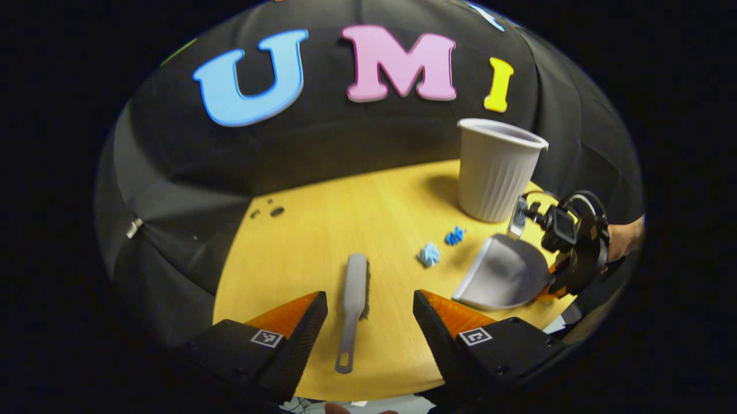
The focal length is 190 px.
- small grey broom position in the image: (x=352, y=307)
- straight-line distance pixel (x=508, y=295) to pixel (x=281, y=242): 55 cm
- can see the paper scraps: Y
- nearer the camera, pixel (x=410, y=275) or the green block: no green block in view
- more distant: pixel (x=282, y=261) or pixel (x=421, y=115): pixel (x=421, y=115)
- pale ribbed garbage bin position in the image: (x=496, y=169)
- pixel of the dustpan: (x=500, y=275)
